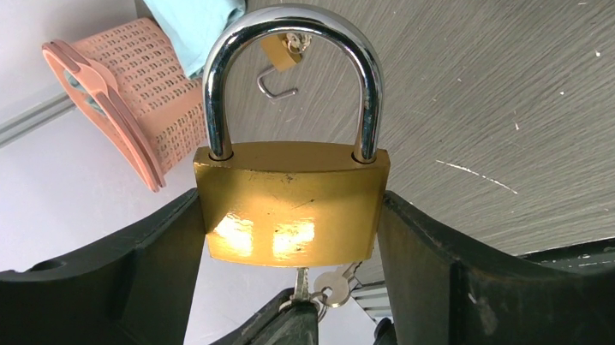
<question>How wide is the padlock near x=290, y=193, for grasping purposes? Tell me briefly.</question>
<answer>Somewhere near 2.2 inches.</answer>
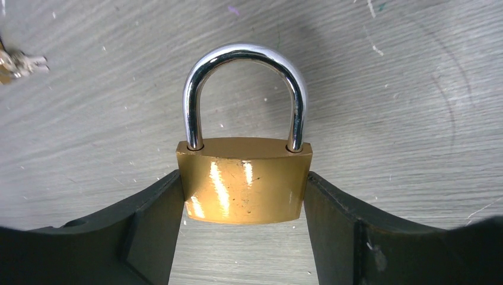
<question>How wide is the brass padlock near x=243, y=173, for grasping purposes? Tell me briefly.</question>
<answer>Somewhere near 2.1 inches.</answer>
